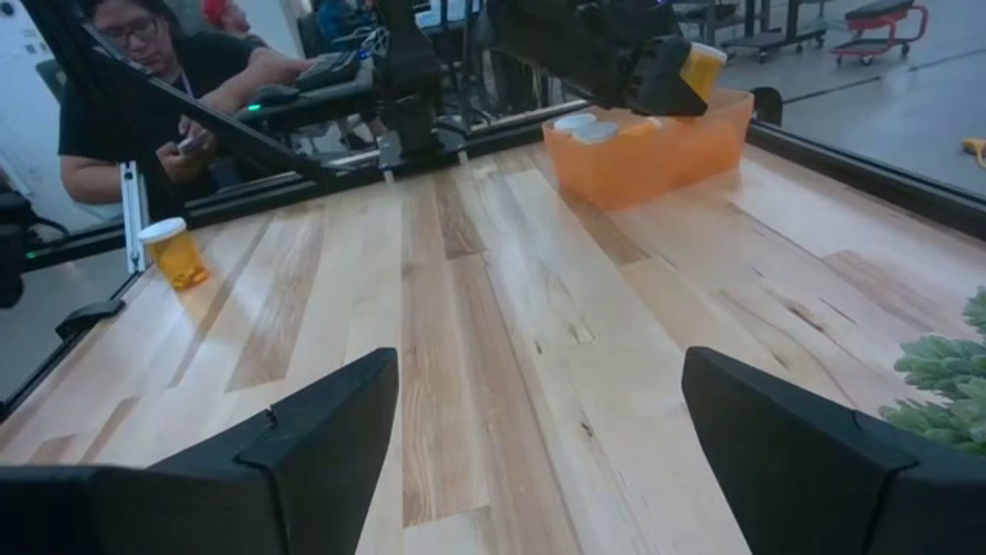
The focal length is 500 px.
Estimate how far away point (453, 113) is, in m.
0.743
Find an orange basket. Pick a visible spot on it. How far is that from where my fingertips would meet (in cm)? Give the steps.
Where the fingertips would meet: pixel (543, 364), depth ~ 10.9 cm
Orange basket: pixel (666, 153), depth ~ 48.1 cm
Forward = object depth - fingertip depth = 48.1 - 10.9 = 37.2 cm
Right of the fingertips ~ 15.6 cm
Down from the fingertips ~ -14.2 cm
Straight-line distance = sqrt(forward**2 + right**2 + down**2) = sqrt(37.2**2 + 15.6**2 + (-14.2)**2) = 42.8 cm
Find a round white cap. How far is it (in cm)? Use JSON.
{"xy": [593, 133], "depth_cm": 48.9}
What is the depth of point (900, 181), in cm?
39.4
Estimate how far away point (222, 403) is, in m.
0.352
